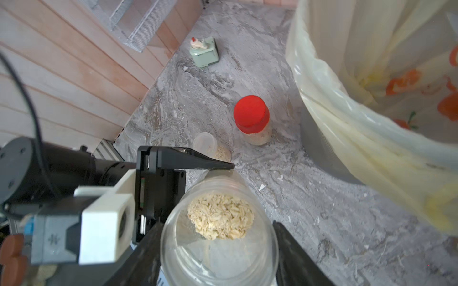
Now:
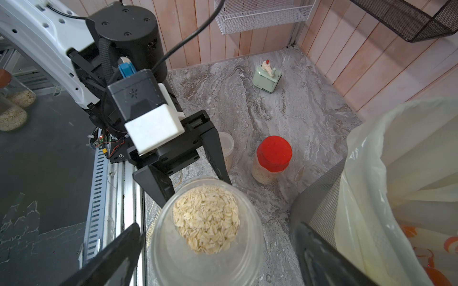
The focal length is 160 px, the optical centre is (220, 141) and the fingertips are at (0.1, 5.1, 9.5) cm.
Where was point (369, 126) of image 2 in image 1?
[293, 30]
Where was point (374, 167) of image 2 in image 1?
[316, 71]
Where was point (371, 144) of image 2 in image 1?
[301, 48]
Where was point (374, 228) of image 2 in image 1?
[355, 124]
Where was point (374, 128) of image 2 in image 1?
[296, 29]
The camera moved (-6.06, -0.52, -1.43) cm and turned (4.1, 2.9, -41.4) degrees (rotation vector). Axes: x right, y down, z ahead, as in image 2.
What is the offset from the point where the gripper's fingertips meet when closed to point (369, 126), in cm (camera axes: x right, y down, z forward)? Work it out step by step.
Match in image 1: (293, 30)
Lens distortion: small, but non-square pixels can throw off triangulation
Depth by eye ~ 18.5 cm
Right of the camera ~ 17.3 cm
Down from the camera ~ -1.6 cm
Offset = (right, down, depth) - fingertips = (17.3, -1.6, 18.5) - (0.1, 5.1, 9.5) = (17.2, -6.7, 9.0) cm
If I closed now, would that point be between the fingertips? no
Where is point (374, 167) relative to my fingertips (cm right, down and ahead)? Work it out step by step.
Match in image 1: (316, 71)
Lens distortion: small
Without the rotation = (316, 71) rotated by (-4.1, -2.9, 41.4) degrees = (322, 159)
Disparity in x = 322 - 374 = -52 px
Pixels from centre = 322 - 220 = 102 px
Depth = (focal length * move right - pixels from centre * move ahead) / disparity = (160 * (-6.06) - 102 * (-1.43)) / (-52) = (-969.6 - (-145.86)) / (-52) = -823.74 / (-52) = 15.8 cm
Right of the camera ~ 15.3 cm
Down from the camera ~ 2.4 cm
Offset = (right, down, depth) - fingertips = (15.3, 2.4, 15.8) - (0.1, 5.1, 9.5) = (15.2, -2.7, 6.3) cm
If I closed now, would that point be between the fingertips? no
